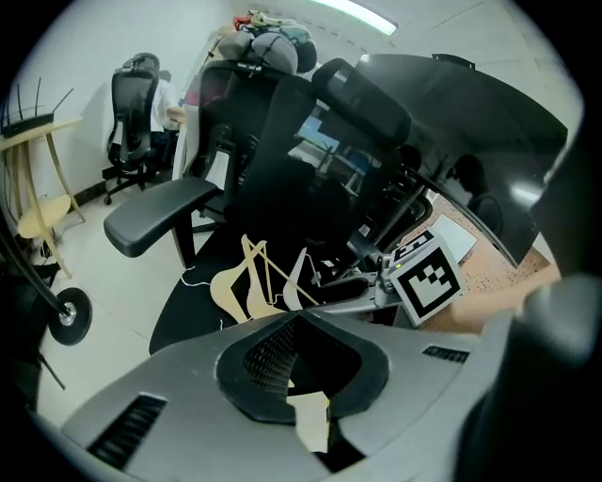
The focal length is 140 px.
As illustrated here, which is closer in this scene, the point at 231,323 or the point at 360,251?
the point at 231,323

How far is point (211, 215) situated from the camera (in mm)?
692

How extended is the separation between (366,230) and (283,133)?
2.603 feet

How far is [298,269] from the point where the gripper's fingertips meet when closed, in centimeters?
35.4

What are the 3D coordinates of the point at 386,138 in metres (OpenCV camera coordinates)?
(0.305, -0.340, 0.390)

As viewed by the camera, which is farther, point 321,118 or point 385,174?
point 385,174

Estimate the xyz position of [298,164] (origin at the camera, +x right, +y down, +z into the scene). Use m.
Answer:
(0.000, -0.226, 0.416)

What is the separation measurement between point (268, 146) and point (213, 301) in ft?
1.417

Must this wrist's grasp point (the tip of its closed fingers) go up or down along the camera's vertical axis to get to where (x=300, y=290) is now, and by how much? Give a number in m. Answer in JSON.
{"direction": "down", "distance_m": 0.106}

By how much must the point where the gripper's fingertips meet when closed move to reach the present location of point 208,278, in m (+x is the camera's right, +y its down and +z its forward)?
(-0.218, 0.044, 0.181)

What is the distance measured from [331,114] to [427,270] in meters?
0.501

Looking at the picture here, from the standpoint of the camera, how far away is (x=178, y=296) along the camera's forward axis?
22.2 cm

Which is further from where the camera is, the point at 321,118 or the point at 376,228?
the point at 376,228

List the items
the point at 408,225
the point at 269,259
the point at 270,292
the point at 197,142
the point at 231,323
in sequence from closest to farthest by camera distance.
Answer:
the point at 231,323 → the point at 270,292 → the point at 269,259 → the point at 197,142 → the point at 408,225

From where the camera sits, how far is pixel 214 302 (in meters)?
0.260

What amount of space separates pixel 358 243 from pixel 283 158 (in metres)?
0.479

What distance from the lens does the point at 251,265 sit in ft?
1.255

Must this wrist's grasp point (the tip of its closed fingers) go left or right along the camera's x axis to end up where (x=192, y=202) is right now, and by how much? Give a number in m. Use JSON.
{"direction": "left", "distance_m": 0.189}

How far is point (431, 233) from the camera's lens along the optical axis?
4.76 inches

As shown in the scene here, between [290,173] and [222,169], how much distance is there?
13.28 inches

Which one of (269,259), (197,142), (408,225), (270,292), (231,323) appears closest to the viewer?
(231,323)

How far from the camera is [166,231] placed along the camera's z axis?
15.5 cm

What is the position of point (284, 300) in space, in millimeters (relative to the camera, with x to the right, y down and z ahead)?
(-38, 174, 362)

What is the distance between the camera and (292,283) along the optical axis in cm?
40.3

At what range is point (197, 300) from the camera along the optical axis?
0.240 metres

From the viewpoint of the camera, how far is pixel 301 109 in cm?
34.7

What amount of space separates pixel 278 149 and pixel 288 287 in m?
0.410
